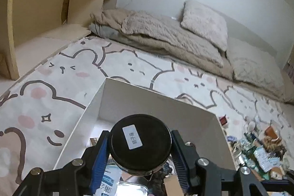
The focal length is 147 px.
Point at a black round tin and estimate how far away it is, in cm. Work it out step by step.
Position in the image: (140, 145)
Edge pixels: (109, 139), (170, 150)
Span in the image = √((170 − 109)² + (150 − 139)²) = 62 px
Actual span ≈ 4.7 cm
Distance = focal length × actual span ÷ span in the image = 147 × 4.7 ÷ 62 = 11.1 cm
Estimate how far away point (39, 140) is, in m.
0.24
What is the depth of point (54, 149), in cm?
24.0
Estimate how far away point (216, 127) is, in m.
0.29
